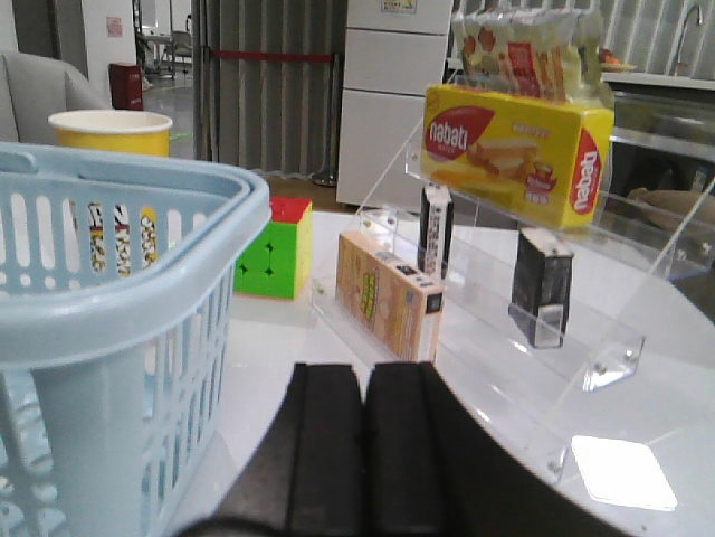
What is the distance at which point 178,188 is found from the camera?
1.260 ft

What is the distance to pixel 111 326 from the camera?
0.194 m

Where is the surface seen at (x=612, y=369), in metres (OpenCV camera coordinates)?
(0.172, 0.076, 0.368)

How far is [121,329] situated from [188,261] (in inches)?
1.72

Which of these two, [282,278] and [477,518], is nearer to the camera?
[477,518]

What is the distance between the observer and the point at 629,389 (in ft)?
1.649

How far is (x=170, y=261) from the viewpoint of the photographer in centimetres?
23.2

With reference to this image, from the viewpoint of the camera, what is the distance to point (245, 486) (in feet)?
0.250

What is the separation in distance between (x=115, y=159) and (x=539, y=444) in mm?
367

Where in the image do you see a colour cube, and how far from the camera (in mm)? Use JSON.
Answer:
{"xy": [274, 248], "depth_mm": 596}

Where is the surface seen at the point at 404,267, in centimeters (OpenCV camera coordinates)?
(4.6, 1.1, 49.9)

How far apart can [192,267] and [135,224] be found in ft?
0.612

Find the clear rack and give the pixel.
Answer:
(603,336)

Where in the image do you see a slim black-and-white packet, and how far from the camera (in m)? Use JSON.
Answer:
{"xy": [435, 229], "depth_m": 0.496}

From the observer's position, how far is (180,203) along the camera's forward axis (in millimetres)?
383

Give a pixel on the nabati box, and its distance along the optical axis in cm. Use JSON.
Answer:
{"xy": [520, 152], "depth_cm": 46.9}

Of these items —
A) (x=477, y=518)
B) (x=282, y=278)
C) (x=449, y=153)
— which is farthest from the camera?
(x=282, y=278)

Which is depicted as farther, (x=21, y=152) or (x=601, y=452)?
(x=601, y=452)

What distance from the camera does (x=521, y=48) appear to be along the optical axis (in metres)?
0.495

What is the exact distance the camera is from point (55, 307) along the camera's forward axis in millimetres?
186

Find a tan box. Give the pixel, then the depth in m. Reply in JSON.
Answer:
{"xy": [389, 293], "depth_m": 0.503}

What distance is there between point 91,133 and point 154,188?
0.193 meters
